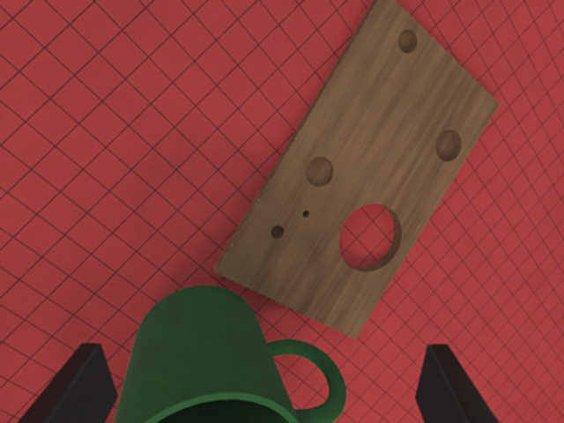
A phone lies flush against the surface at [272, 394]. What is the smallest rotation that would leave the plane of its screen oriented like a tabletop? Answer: 90 deg.
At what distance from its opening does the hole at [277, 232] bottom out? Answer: 0.6 cm.
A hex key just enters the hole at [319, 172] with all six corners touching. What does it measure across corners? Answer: 2.0 cm.
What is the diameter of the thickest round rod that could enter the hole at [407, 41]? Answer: 1.5 cm.
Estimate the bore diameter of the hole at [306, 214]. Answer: 0.5 cm.
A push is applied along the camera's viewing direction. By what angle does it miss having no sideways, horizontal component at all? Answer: 20 deg.
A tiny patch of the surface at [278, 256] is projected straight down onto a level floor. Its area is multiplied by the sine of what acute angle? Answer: 90 deg.
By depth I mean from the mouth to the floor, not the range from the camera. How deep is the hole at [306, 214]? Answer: 0.4 cm.
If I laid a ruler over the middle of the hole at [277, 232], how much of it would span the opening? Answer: 0.9 cm.
